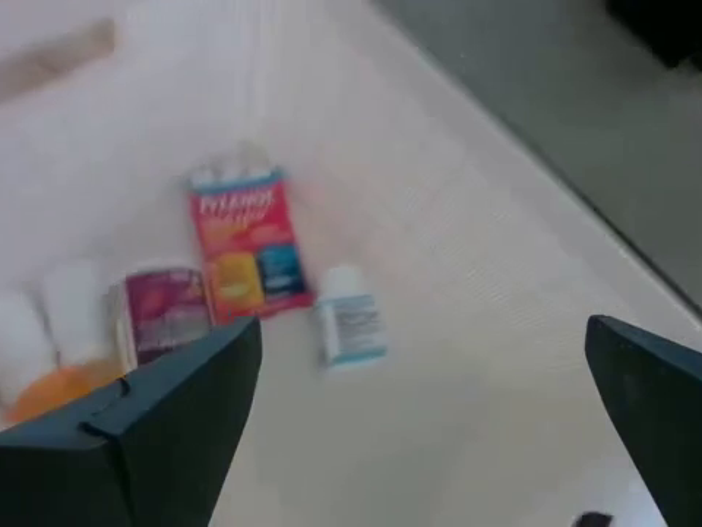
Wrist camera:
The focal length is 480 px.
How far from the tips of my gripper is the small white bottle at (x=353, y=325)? About 0.295 m.
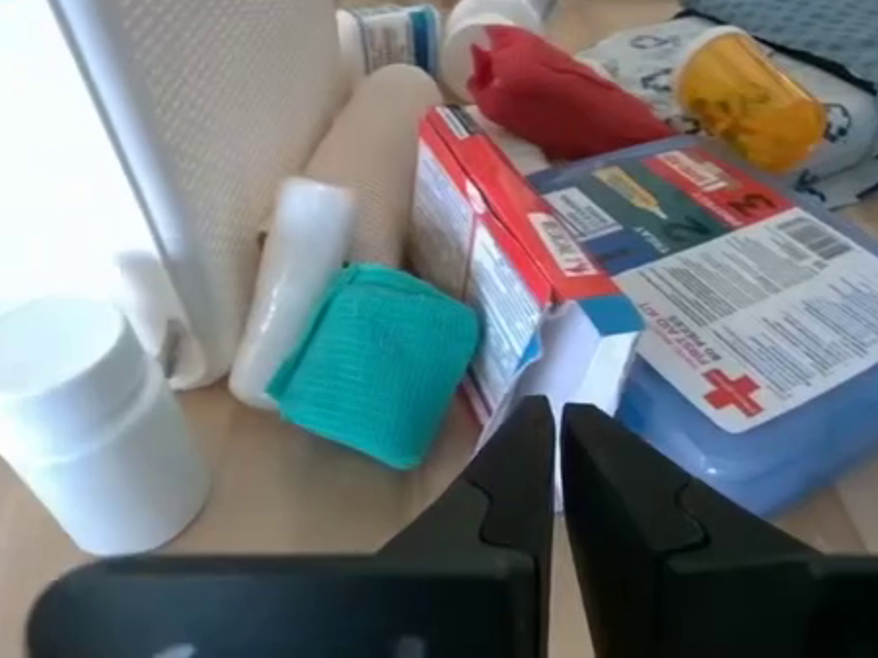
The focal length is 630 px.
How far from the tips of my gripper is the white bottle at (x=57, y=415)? About 0.126 m.
